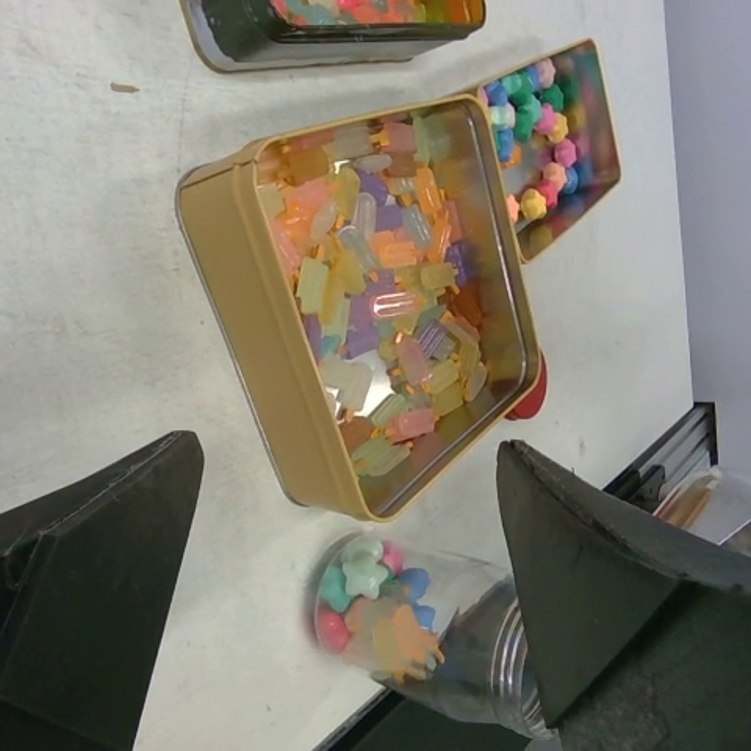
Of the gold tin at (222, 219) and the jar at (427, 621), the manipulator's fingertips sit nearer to the gold tin.
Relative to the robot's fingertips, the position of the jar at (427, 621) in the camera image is lower.
